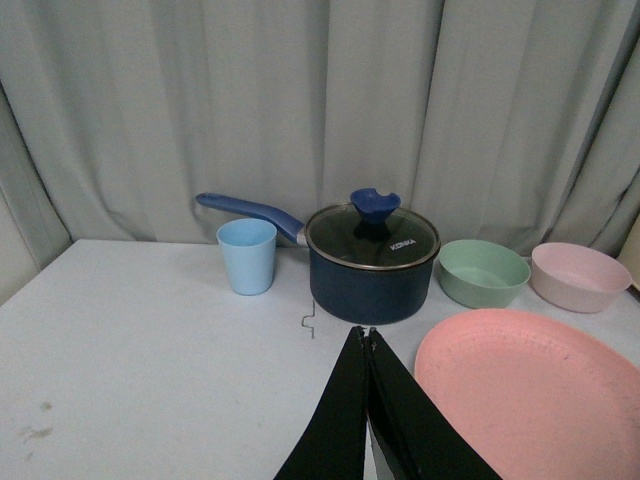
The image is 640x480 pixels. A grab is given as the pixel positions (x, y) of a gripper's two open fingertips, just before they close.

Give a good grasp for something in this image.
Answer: [[602, 286], [629, 295]]

